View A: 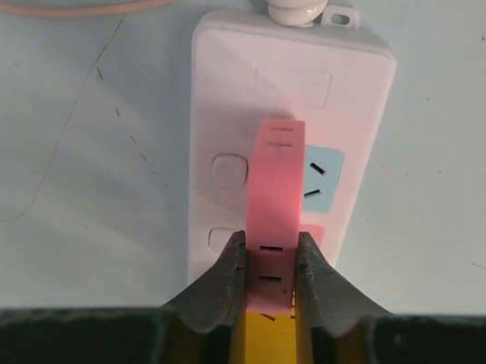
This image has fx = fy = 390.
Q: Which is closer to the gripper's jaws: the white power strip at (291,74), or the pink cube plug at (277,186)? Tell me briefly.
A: The pink cube plug.
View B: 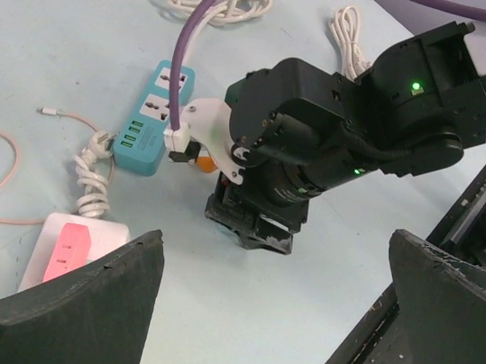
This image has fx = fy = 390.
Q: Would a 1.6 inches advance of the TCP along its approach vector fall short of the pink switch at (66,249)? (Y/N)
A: Y
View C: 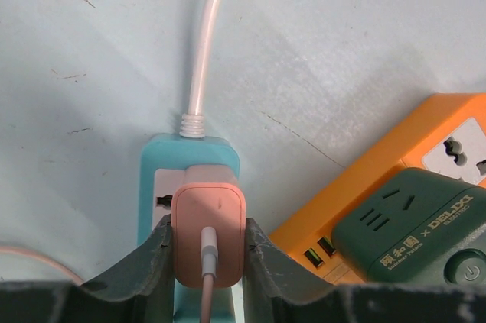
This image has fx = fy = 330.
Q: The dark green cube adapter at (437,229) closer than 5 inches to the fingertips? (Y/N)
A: Y
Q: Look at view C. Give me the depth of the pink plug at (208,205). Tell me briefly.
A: 4.8 inches from the camera.
